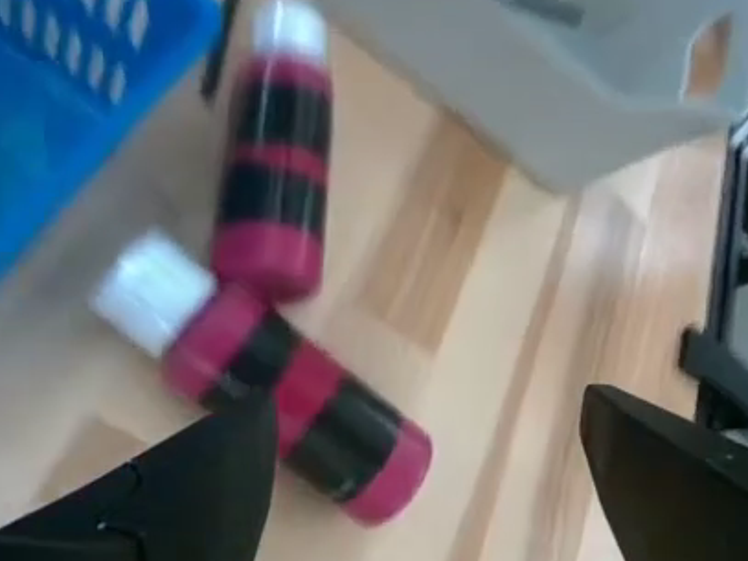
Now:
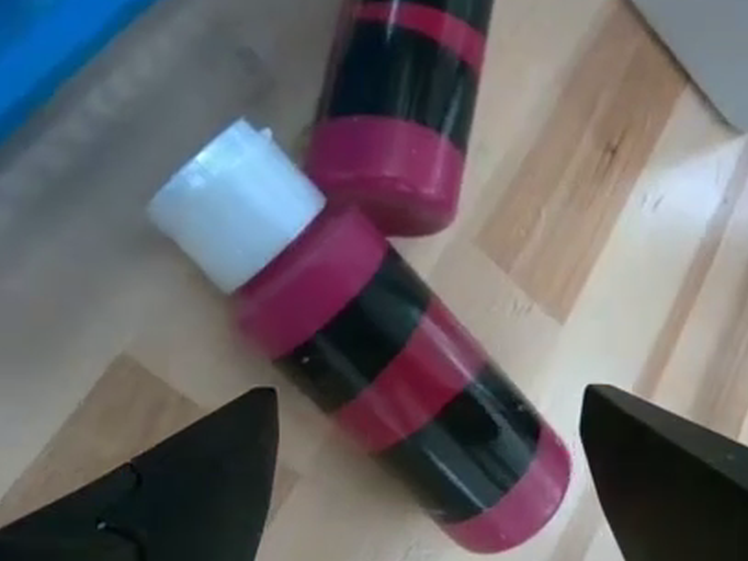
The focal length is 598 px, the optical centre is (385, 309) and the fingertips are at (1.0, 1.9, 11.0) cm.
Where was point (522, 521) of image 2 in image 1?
[396, 498]
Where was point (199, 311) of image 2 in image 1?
[137, 374]
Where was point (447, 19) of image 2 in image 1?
[294, 150]
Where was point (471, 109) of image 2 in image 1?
[323, 208]
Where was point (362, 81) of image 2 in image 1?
[241, 197]
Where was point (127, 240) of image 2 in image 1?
[78, 328]
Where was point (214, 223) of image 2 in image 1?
[140, 308]
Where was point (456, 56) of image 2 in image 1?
[302, 174]
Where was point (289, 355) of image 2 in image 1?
[204, 396]
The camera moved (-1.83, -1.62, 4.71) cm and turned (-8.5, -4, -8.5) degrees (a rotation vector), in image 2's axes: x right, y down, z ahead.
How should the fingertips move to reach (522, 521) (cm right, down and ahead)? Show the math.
In image 1: (396, 498)
Lens distortion: small
Corrected for the turn = (396, 498) rotated by (8.5, 4, 8.5) degrees = (416, 407)
Parallax in y = 407 - 521 = -114 px
Pixels from centre = 407 - 309 = 98 px
Depth = (focal length · move down - pixels from centre · move ahead) / parallax = (598 · (-1.62) - 98 · 4.71) / (-114) = (-968.76 - 461.58) / (-114) = -1430.34 / (-114) = 12.5 cm
Right of the camera = (x - centre x) · depth / focal length = (522 - 385) · 12.5 / 598 = 2.9 cm
Down from the camera = (y - centre y) · depth / focal length = (521 - 309) · 12.5 / 598 = 4.4 cm
From the fingertips = (right, down, depth) - fingertips = (2.9, 4.4, 12.5) - (1.0, 1.9, 11.0) = (1.9, 2.5, 1.5) cm
Would closing now pinch that exact spot? no
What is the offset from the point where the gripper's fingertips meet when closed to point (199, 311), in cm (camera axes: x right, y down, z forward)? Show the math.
In image 1: (137, 374)
Lens distortion: small
Corrected for the turn = (137, 374) rotated by (8.5, 4, 8.5) degrees = (185, 251)
Parallax in y = 251 - 311 = -60 px
Pixels from centre = 251 - 309 = -58 px
Depth = (focal length · move down - pixels from centre · move ahead) / parallax = (598 · (-1.62) - (-58) · 4.71) / (-60) = (-968.76 - (-273.18)) / (-60) = -695.58 / (-60) = 11.6 cm
Right of the camera = (x - centre x) · depth / focal length = (199 - 385) · 11.6 / 598 = -3.6 cm
Down from the camera = (y - centre y) · depth / focal length = (311 - 309) · 11.6 / 598 = 0.0 cm
From the fingertips = (right, down, depth) - fingertips = (-3.6, 0.0, 11.6) - (1.0, 1.9, 11.0) = (-4.6, -1.9, 0.6) cm
Would closing now pinch that exact spot? maybe
